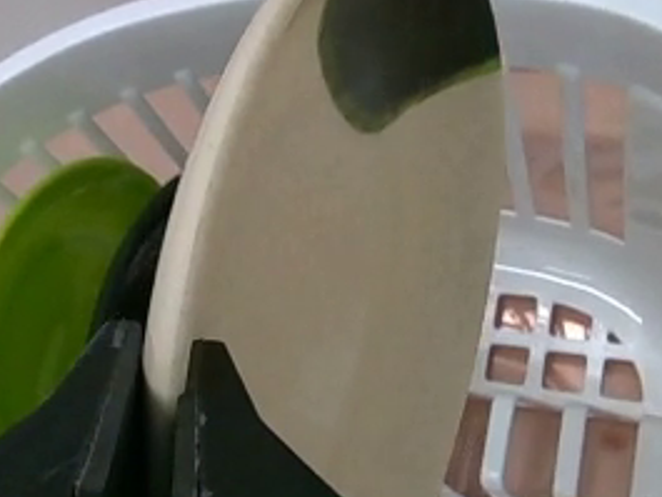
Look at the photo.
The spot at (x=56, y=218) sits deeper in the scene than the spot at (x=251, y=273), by 184 mm.
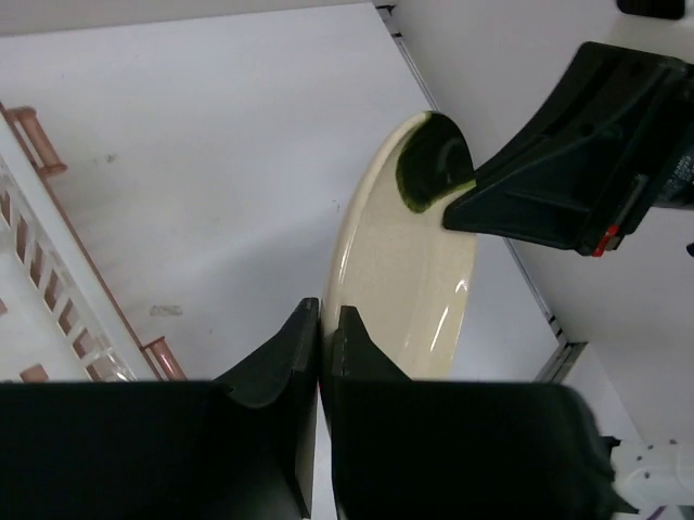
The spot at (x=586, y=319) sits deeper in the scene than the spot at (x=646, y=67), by 592 mm.
